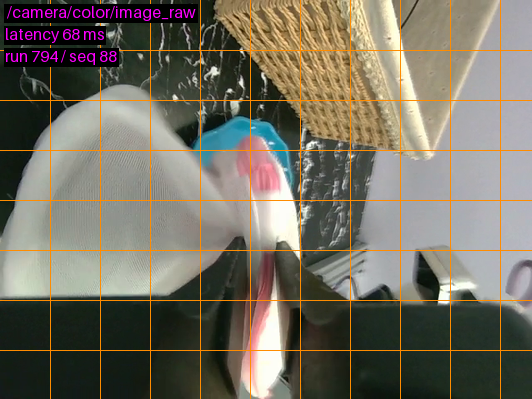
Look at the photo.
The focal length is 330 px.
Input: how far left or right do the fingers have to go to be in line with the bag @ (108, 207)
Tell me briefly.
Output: 94 mm left, approximately.
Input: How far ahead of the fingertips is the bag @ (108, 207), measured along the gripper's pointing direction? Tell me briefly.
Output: Approximately 41 mm.
